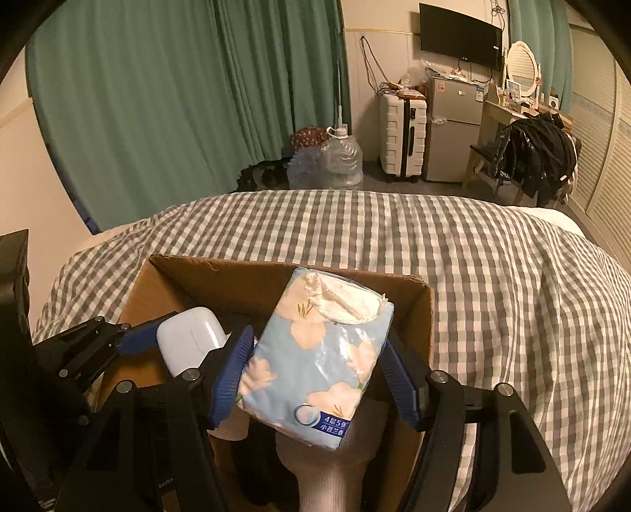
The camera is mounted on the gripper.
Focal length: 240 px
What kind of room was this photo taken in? A bedroom
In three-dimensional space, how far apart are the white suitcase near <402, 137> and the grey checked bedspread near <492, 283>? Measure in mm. 1504 millimetres
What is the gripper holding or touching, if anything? A flowered tissue pack
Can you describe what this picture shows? A gripper holds a blue flowered tissue pack over an open cardboard box on a checked bed, with a curtain, suitcase, small fridge and wall-mounted TV in the background.
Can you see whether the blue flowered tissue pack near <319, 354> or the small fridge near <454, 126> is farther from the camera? the small fridge
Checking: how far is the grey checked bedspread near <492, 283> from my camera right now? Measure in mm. 207 millimetres
